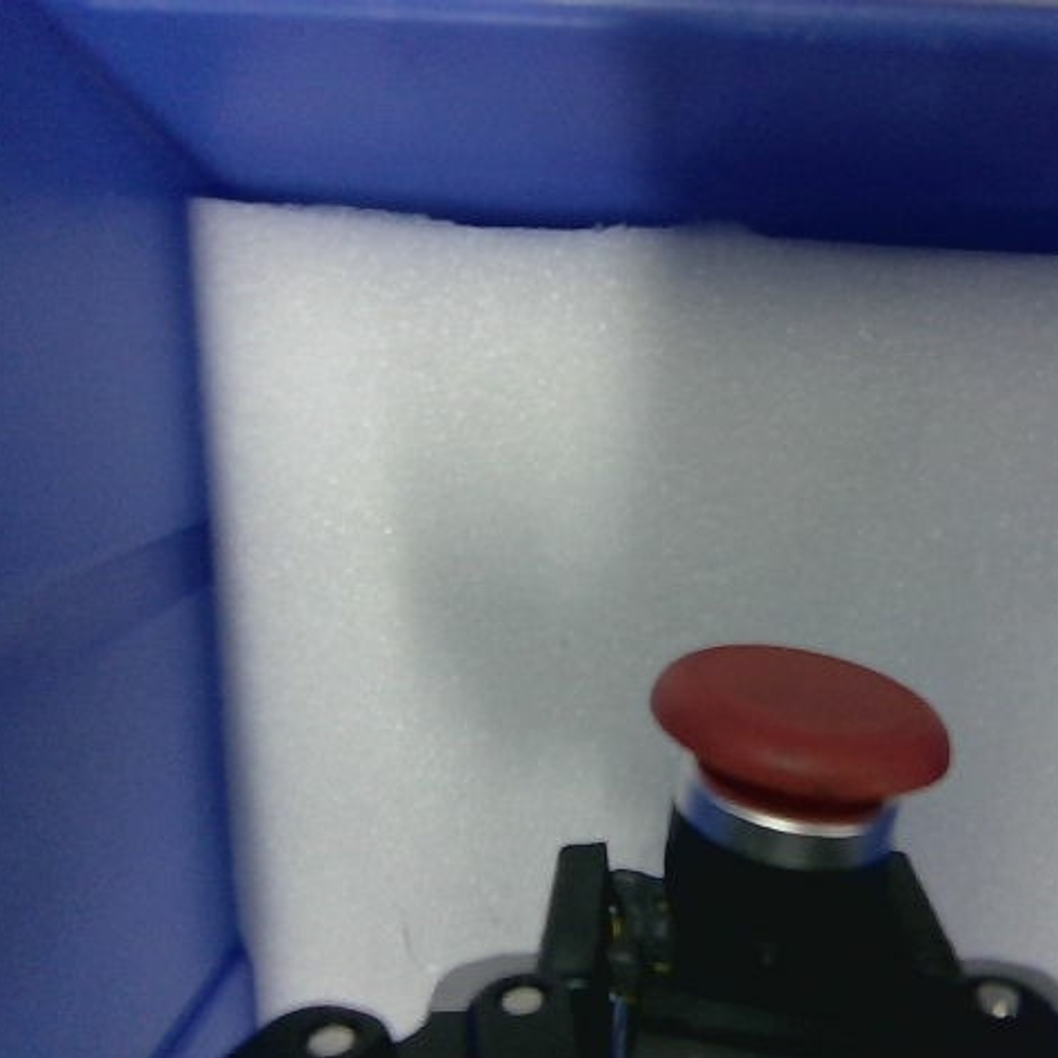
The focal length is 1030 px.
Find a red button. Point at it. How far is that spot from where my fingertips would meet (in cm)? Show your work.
Where the fingertips would meet: at (748, 907), depth ≈ 16.0 cm
Red button: at (803, 734), depth ≈ 13.2 cm
Forward = object depth − fingertip depth = 13.2 − 16.0 = -2.8 cm
Right of the fingertips ≈ 0.5 cm
Down from the fingertips ≈ -3.2 cm
Total distance = √(forward² + right² + down²) = √((-2.8)² + 0.5² + (-3.2)²) = 4.3 cm
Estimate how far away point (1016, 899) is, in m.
0.198
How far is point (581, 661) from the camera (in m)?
0.186
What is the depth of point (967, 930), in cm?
20.0
